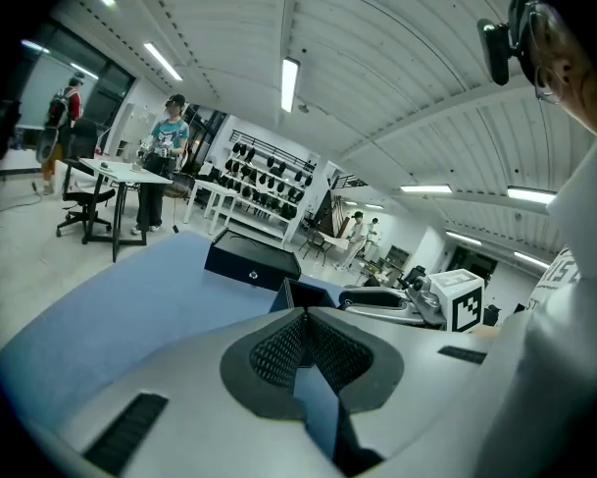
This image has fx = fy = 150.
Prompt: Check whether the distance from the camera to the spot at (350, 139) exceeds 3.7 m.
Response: no

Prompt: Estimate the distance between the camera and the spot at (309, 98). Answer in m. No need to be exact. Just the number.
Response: 2.0

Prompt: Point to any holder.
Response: (303, 292)

